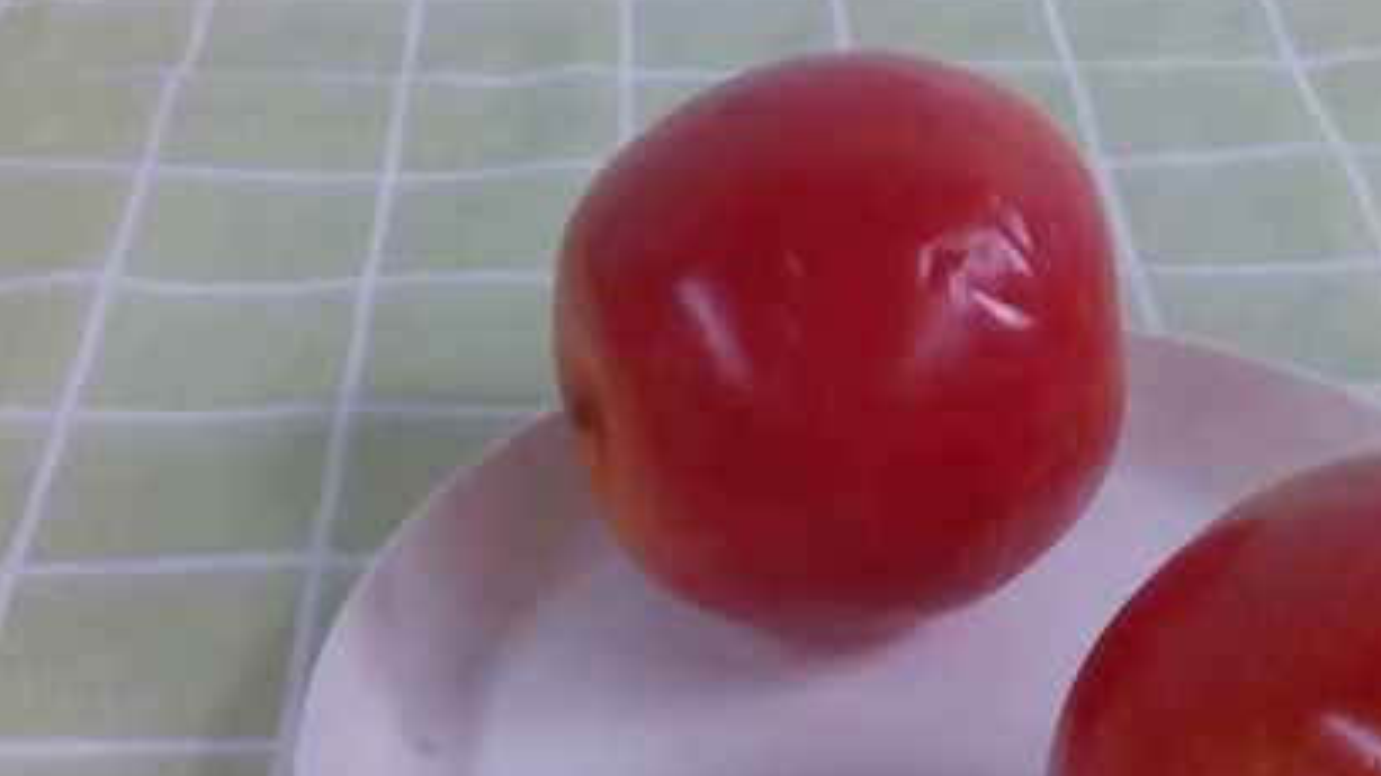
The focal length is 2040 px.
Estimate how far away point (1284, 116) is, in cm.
42.5
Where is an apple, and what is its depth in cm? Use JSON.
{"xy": [845, 386], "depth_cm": 24.7}
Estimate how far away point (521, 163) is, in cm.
41.7
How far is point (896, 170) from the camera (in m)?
0.25
